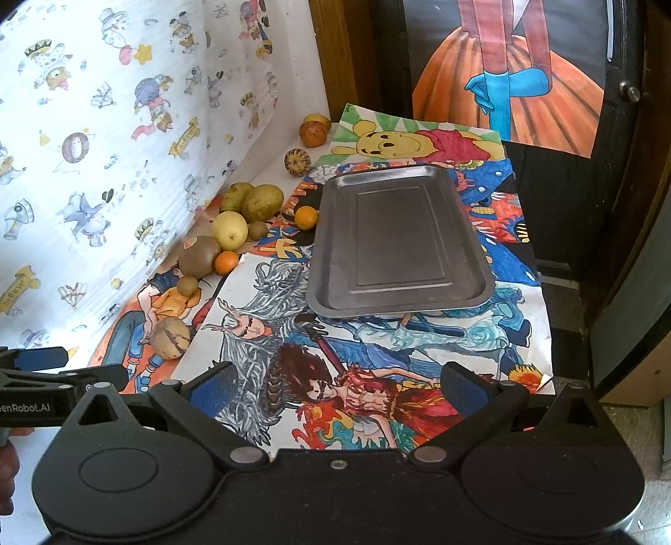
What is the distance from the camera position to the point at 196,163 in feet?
1.30

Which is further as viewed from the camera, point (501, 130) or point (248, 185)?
point (501, 130)

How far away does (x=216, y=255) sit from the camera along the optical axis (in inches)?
15.07

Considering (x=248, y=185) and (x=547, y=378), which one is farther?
(x=248, y=185)

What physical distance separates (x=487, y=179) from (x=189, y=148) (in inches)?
17.90

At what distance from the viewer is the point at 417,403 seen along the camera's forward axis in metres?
0.25

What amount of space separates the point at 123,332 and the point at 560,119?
3.643 ft

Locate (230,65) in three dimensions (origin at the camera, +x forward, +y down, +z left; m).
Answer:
(0.409, -0.379, 0.184)

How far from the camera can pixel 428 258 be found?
361mm

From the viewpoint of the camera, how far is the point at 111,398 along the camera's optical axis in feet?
0.22

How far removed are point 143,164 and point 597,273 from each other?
128.1 centimetres

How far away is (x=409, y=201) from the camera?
0.44 metres

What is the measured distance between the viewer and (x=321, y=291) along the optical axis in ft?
1.12

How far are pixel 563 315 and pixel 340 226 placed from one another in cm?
98.7

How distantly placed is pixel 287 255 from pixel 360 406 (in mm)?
218

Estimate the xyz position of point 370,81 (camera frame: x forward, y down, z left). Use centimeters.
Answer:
(69.5, -54.7, -8.2)

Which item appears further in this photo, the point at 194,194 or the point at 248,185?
the point at 248,185

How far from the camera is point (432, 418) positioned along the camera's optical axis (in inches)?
9.35

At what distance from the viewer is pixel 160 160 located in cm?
33.6

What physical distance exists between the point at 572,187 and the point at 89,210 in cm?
118.3

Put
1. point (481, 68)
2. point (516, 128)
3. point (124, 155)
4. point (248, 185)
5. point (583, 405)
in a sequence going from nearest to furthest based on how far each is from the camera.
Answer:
point (583, 405) → point (124, 155) → point (248, 185) → point (481, 68) → point (516, 128)

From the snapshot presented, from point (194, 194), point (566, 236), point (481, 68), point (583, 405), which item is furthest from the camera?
point (566, 236)

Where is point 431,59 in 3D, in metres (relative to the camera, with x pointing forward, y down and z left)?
(0.664, -0.627, -0.254)
